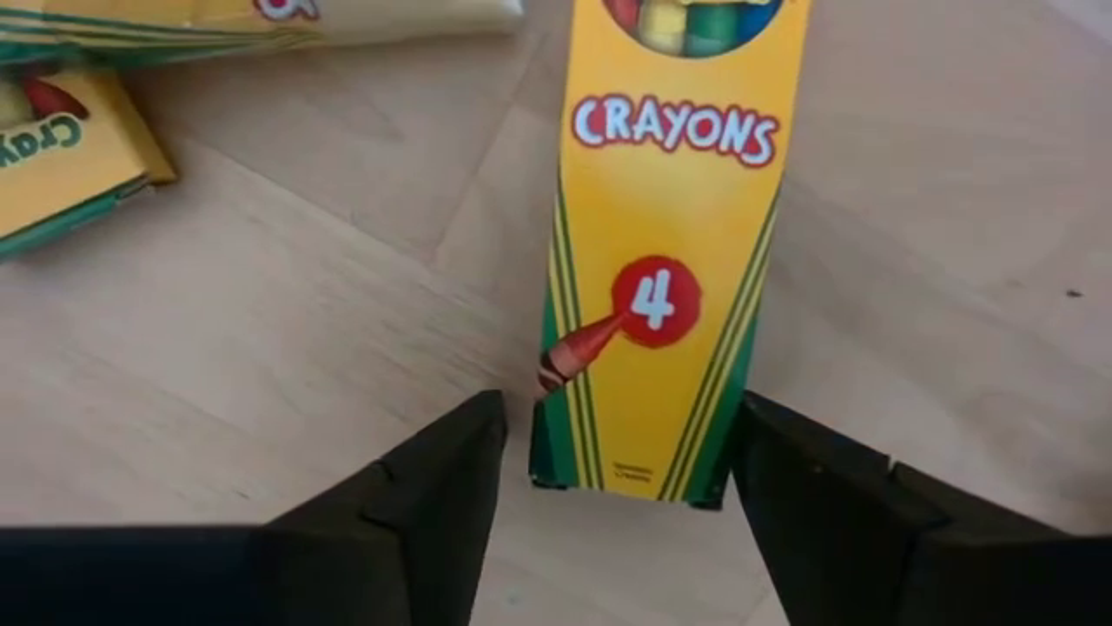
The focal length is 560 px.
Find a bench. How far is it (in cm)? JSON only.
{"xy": [278, 364], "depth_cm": 10.5}
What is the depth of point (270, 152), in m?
0.098
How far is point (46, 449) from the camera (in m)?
0.107
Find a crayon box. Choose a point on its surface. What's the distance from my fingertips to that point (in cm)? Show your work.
Where the fingertips would meet: at (613, 411), depth ≈ 10.9 cm
Crayon box: at (675, 244), depth ≈ 8.3 cm
Ahead = object depth - fingertip depth = 8.3 - 10.9 = -2.6 cm
Right of the fingertips ≈ 0.7 cm
Down from the fingertips ≈ -2.9 cm
Total distance = √(ahead² + right² + down²) = √((-2.6)² + 0.7² + (-2.9)²) = 4.0 cm
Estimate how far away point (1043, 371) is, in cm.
10.5
